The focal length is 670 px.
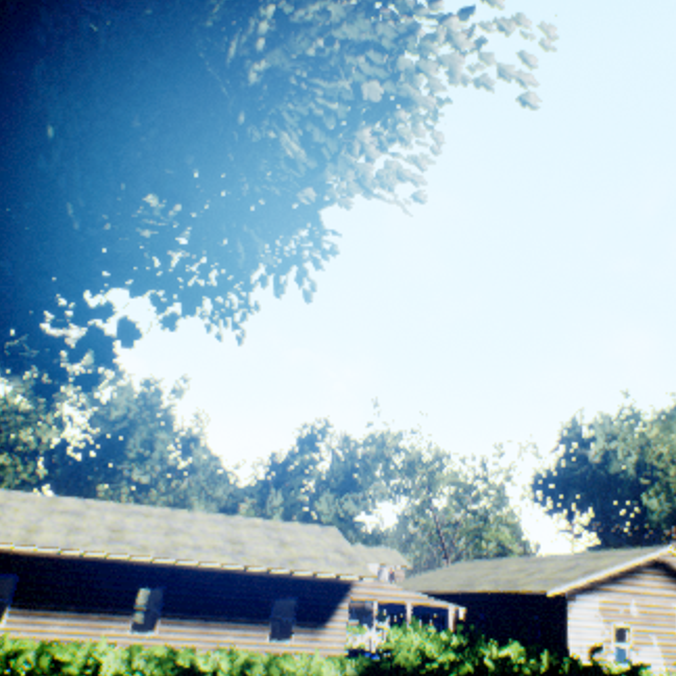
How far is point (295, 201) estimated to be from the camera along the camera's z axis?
1602cm

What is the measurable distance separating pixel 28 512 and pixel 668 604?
26921 millimetres

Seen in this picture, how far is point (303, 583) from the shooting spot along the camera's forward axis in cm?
2829

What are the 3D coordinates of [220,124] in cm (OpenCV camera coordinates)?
(-136, -255, 774)

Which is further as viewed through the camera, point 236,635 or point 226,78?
point 236,635

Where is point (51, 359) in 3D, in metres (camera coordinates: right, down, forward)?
(-7.20, 0.40, 18.01)

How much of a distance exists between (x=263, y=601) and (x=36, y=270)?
19551 mm

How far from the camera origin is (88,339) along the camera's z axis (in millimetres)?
18109

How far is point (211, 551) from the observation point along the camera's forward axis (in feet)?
90.1

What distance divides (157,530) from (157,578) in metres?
2.39

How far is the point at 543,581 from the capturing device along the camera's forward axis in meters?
30.0

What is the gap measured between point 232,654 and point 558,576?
58.4 feet

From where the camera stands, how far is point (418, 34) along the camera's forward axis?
42.1 feet

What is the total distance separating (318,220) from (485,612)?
2613cm

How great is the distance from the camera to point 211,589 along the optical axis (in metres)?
27.3

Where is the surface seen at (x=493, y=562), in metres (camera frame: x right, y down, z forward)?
(9.77, 13.47, 42.45)

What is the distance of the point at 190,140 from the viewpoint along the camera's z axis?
872cm

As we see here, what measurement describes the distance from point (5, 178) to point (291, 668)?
41.9ft

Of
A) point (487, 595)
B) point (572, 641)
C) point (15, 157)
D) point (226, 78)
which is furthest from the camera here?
point (487, 595)

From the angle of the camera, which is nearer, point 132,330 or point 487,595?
point 132,330

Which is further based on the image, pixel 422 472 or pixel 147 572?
pixel 422 472

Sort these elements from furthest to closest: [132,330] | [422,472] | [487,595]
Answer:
[422,472]
[487,595]
[132,330]

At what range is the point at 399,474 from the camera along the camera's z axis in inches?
2853
